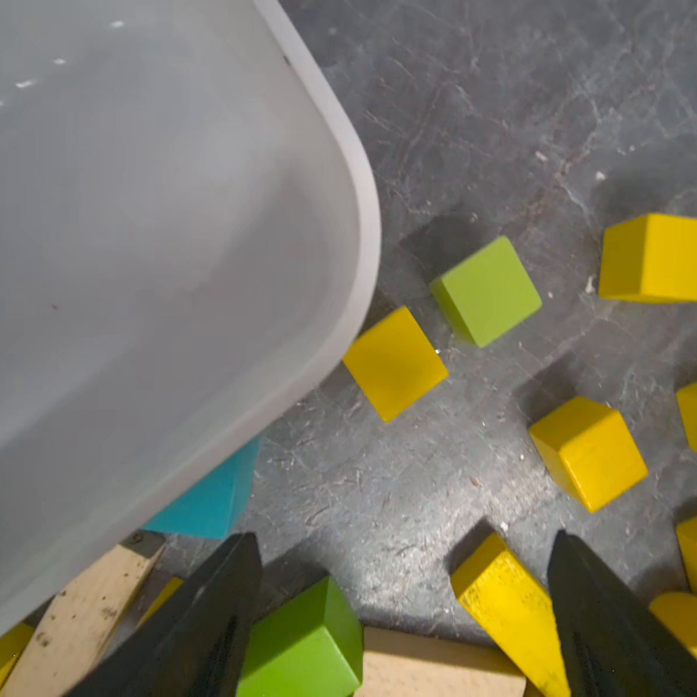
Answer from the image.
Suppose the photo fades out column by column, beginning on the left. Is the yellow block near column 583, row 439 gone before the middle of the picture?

no

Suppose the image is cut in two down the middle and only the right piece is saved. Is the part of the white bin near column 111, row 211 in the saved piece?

no

